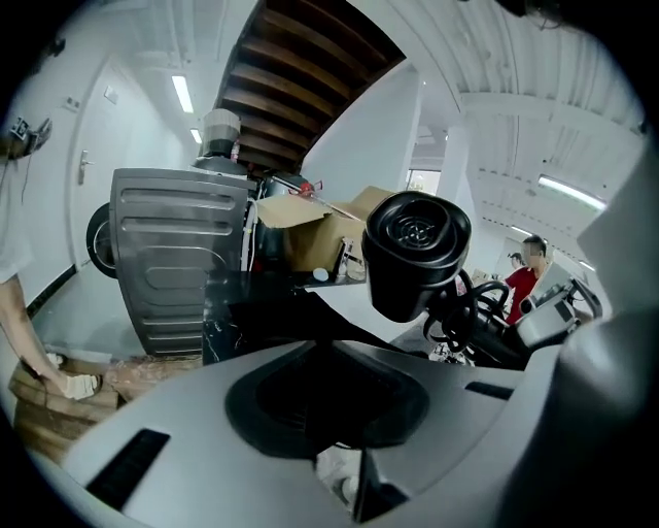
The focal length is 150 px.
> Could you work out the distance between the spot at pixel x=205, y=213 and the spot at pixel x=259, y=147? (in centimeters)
Estimated: 194.4 cm.
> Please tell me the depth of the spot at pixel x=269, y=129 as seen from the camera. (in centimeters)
Somewhere near 149.4 cm.
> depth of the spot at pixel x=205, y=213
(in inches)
The depth is 17.4 in.
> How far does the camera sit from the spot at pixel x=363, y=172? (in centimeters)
Somewhere near 132.9 cm.
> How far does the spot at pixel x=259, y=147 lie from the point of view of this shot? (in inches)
Approximately 67.6 in.
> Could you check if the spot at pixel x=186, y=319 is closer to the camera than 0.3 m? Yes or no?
no
